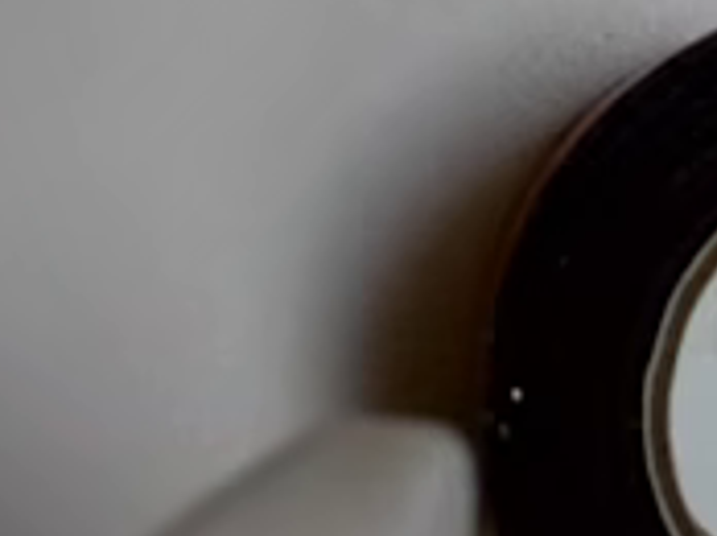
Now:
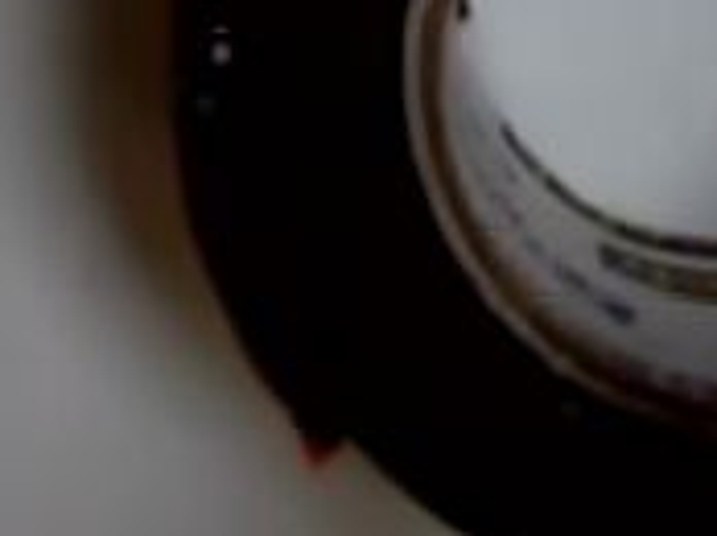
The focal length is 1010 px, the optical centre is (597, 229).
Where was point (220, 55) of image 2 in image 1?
moved
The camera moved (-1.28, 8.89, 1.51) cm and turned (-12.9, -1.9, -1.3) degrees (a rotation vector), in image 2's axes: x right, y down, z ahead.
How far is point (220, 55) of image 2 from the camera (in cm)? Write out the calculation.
Same point in image 1: it moved, so can't triangulate
Estimated depth ≈ 11.0 cm
